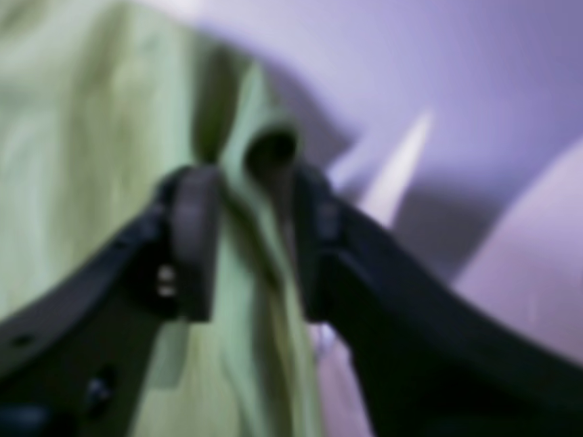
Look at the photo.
| line length the spot at (x=519, y=116) to the spot at (x=186, y=287) (metres) | 0.176 |
| estimated depth of the spot at (x=519, y=116) (metres) | 0.185 |
| which farther the spot at (x=186, y=287) vs the spot at (x=380, y=51) | spot at (x=380, y=51) |
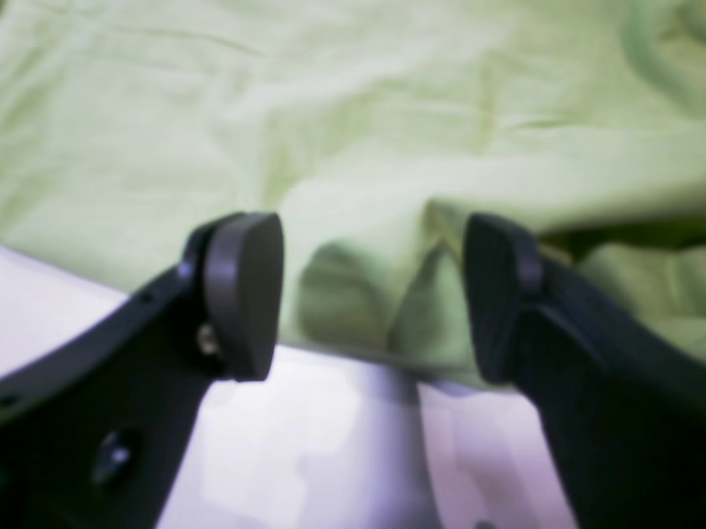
| line length the spot at (x=120, y=406) to the spot at (x=445, y=412) (metres) | 0.117 |
| estimated depth of the spot at (x=445, y=412) (metres) | 0.150 |
| which farther the spot at (x=501, y=342) vs the spot at (x=484, y=508) | spot at (x=484, y=508) |
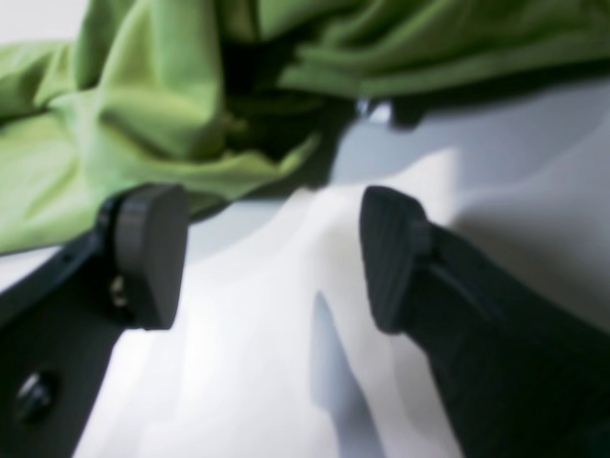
| line length the spot at (x=576, y=206) to the spot at (x=472, y=135) (metres) | 0.051 |
| estimated depth of the spot at (x=44, y=210) (metres) | 0.178 |
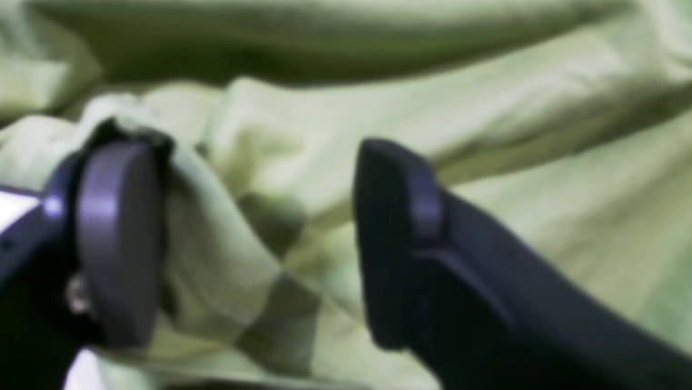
| line length the spot at (x=410, y=186) to the spot at (x=407, y=58) (metres) | 0.076 |
| estimated depth of the spot at (x=317, y=305) (metres) | 0.139 |
